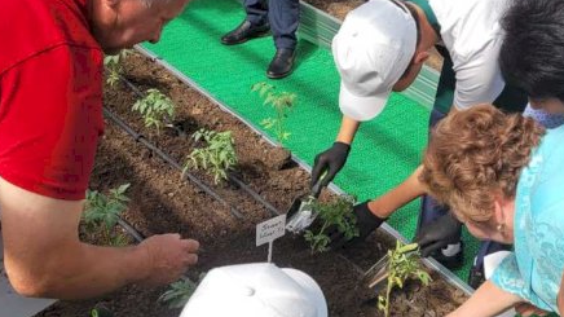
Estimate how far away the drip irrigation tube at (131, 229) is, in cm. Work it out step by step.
Edge pixels: (118, 218), (142, 241)
Real span ≈ 14.3 cm
Span in the image = sqrt((142 - 118)^2 + (241 - 218)^2) = 33 px
Focal length ≈ 680 px
Distance from the camera = focal length * real span / span in the image = 680 * 14.3 / 33 = 294.7 cm
